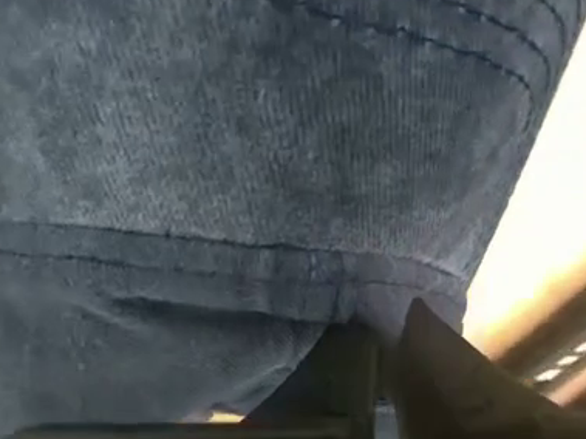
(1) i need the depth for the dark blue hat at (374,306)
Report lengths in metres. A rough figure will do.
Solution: 0.09 m
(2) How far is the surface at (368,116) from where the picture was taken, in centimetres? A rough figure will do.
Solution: 9 cm
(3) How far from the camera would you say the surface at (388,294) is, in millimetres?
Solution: 98 mm
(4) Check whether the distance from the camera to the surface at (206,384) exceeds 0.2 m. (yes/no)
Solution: no
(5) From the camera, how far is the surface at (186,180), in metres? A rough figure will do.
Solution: 0.09 m
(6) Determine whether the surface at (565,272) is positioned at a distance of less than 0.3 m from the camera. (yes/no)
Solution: yes
